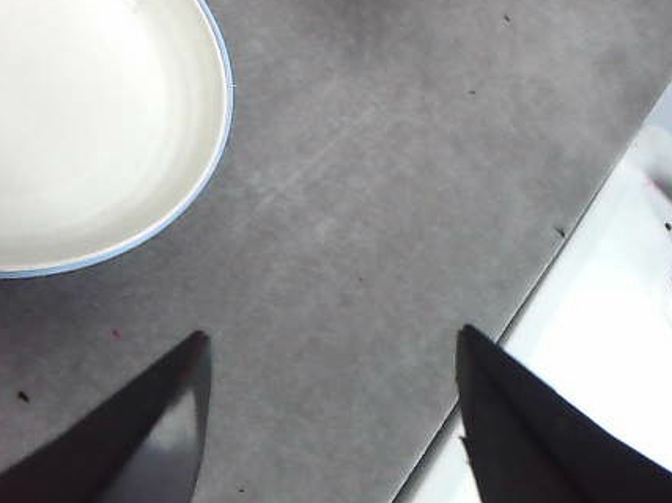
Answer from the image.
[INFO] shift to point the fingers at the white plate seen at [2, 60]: 0.153 m to the left; 0.007 m up.
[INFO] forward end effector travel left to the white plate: 0.221 m.
